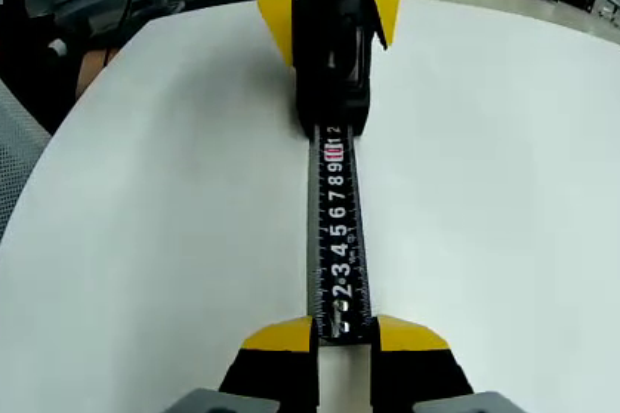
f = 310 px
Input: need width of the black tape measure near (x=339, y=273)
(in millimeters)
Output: 21 millimeters wide.
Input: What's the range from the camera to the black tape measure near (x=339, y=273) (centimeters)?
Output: Roughly 13.0 centimeters from the viewpoint.
